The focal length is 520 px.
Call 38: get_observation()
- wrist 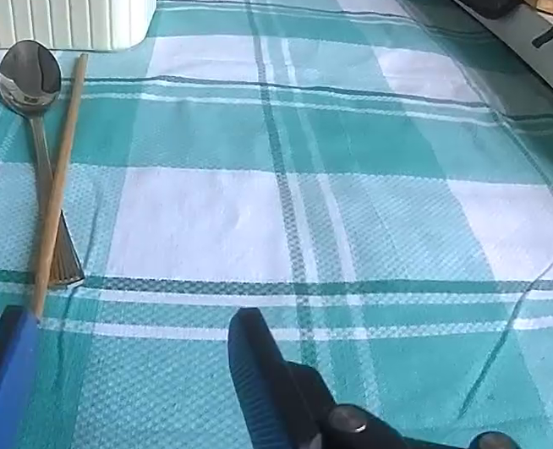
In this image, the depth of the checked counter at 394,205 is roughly 26.7 centimeters.
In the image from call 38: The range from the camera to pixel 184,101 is 31.4 centimeters.
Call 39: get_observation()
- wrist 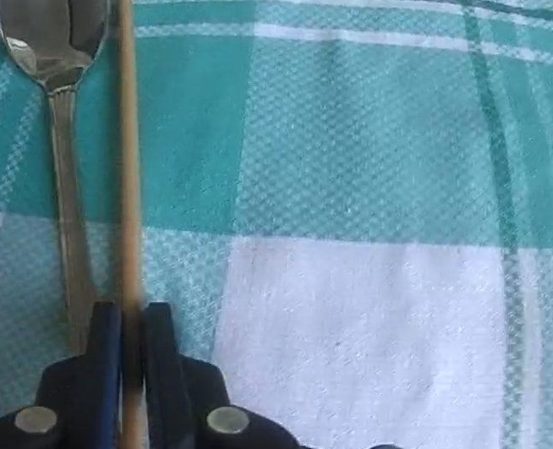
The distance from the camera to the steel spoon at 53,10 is 15.3 centimeters.
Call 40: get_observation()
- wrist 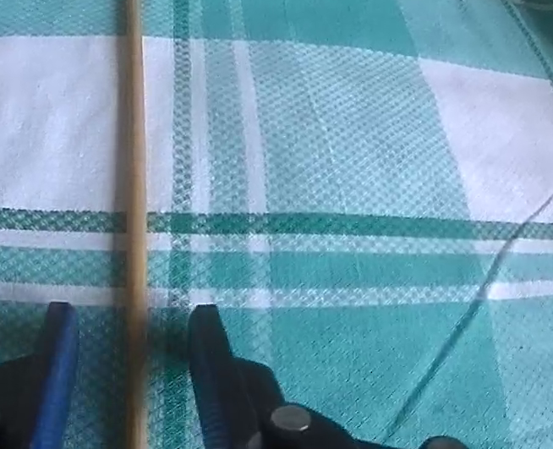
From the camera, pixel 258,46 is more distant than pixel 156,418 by 7.0 centimeters.
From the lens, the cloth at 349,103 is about 18.6 centimeters away.
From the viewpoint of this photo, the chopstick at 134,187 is 14.9 centimeters away.
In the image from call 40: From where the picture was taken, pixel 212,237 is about 14.8 centimeters away.
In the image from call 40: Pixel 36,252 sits 13.2 centimeters from the camera.
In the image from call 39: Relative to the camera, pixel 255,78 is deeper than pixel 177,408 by 8.2 centimeters.
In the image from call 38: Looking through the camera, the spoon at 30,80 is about 28.3 centimeters away.
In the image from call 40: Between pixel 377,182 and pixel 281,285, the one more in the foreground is pixel 281,285.
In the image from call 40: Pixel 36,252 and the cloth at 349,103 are 11.9 centimeters apart.
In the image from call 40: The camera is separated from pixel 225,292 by 14.1 centimeters.
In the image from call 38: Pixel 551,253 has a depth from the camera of 25.8 centimeters.
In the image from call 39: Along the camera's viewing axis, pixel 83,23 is 15.6 centimeters out.
